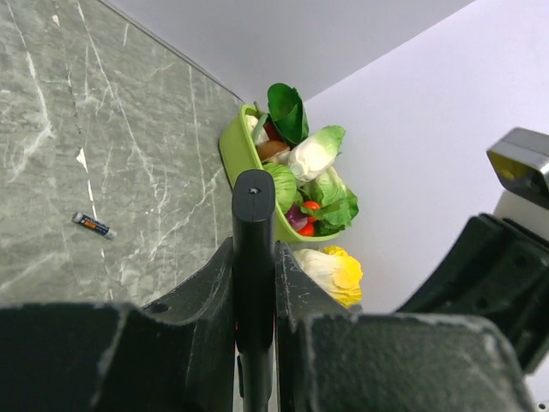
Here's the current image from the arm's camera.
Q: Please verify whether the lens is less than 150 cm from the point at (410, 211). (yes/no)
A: yes
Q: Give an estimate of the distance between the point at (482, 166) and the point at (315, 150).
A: approximately 395 mm
